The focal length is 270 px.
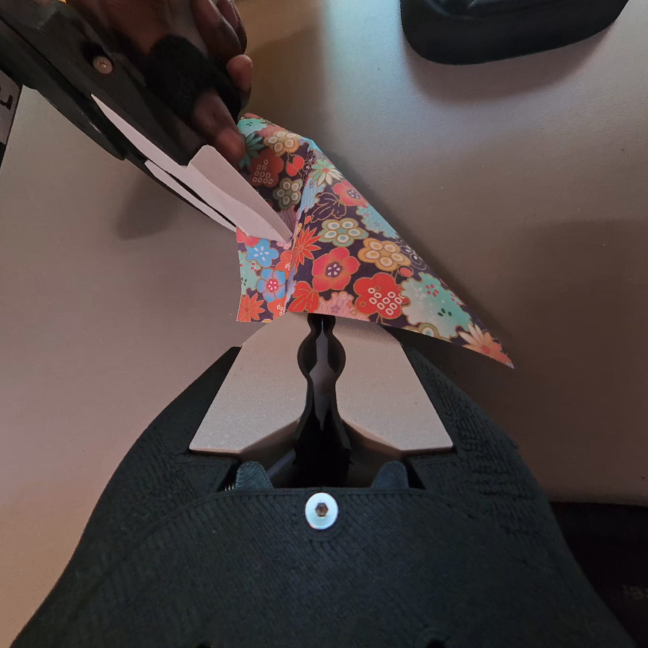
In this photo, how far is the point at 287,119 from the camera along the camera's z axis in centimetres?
18.8

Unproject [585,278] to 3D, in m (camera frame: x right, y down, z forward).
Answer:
(0.120, -0.021, 0.125)

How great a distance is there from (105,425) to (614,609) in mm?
227

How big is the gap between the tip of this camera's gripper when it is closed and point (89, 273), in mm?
170

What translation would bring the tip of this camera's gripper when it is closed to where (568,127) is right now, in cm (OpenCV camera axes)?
(13.1, -9.5, 0.2)

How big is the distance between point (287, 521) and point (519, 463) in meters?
0.052

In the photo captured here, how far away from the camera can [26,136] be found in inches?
9.71

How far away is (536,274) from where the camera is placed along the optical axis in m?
0.130

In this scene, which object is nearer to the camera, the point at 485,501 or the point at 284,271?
the point at 485,501

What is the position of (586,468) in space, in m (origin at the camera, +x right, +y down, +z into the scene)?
(0.104, 0.057, 0.108)

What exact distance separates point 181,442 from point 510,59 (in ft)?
0.845

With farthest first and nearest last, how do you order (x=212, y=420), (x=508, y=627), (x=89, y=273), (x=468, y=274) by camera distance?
1. (x=89, y=273)
2. (x=468, y=274)
3. (x=212, y=420)
4. (x=508, y=627)

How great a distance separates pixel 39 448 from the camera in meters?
0.160

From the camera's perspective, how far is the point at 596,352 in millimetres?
117

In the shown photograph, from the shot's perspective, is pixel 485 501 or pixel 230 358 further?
pixel 230 358

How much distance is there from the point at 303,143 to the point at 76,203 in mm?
191

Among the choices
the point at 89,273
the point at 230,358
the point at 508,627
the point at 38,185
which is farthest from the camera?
the point at 38,185

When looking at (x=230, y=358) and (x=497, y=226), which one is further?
(x=497, y=226)

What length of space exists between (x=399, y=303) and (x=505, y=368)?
2.53 inches

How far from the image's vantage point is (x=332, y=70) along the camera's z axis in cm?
19.1

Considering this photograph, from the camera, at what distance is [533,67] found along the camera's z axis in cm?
15.9

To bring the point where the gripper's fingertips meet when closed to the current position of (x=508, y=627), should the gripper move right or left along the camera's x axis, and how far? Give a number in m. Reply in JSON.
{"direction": "right", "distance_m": 0.026}

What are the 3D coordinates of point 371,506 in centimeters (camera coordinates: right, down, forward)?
(0.9, 3.4, 5.0)

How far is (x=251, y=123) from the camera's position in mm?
157

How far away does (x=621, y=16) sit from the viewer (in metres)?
0.155

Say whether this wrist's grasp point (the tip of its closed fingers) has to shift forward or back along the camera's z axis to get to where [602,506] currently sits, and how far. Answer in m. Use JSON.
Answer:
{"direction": "back", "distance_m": 0.042}

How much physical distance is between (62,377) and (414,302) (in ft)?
0.702
